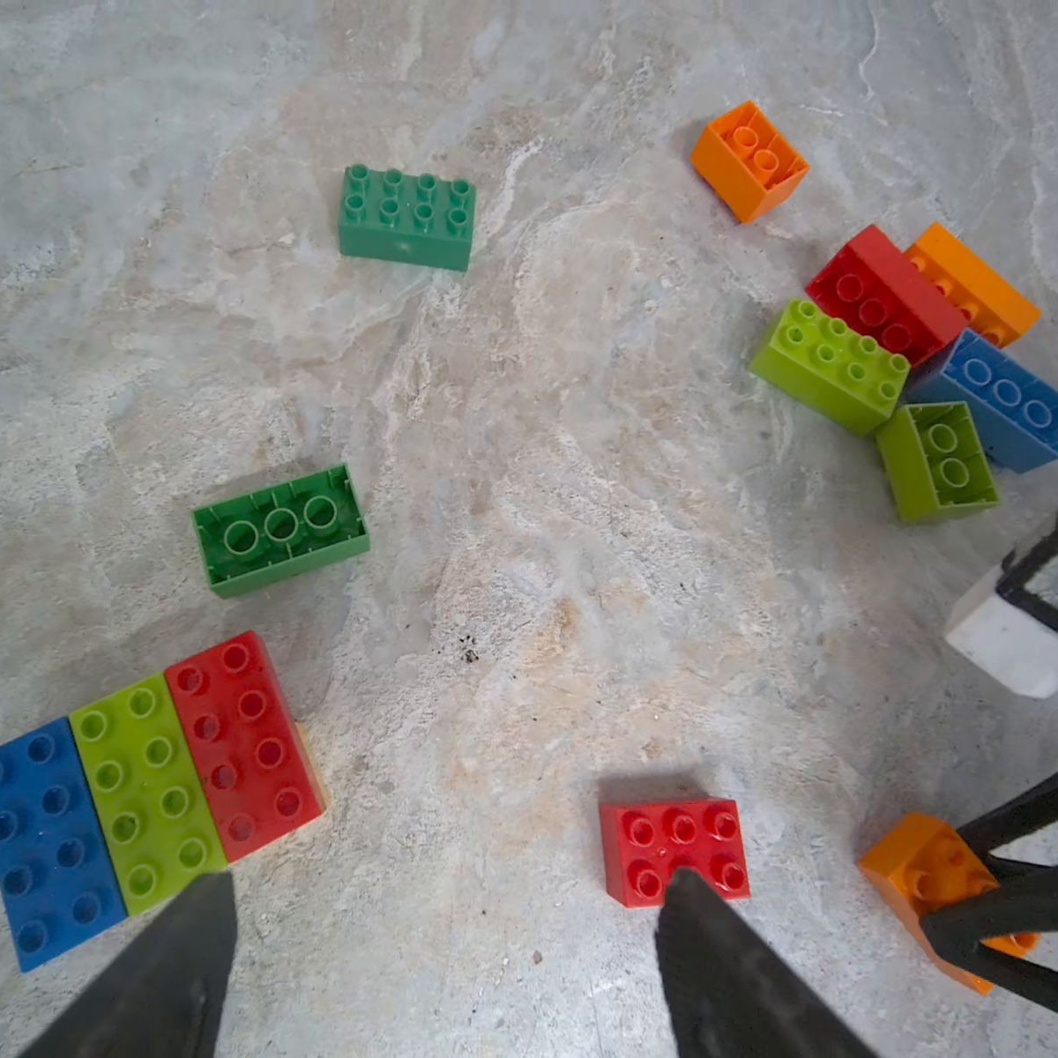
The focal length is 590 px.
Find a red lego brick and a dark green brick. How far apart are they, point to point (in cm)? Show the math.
Red lego brick: pixel (256, 773), depth ≈ 19.2 cm
Dark green brick: pixel (273, 534), depth ≈ 23.5 cm
Gap in the image plane ≈ 7.4 cm
Depth gap = 23.5 - 19.2 = 4.3 cm
Total distance = √(gap in the image plane² + depth gap²) = √(7.4² + 4.3²) = 8.6 cm
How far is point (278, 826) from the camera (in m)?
0.188
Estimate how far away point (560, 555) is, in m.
0.258
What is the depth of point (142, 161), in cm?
29.2
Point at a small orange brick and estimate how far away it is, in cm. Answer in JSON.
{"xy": [926, 872], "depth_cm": 21.9}
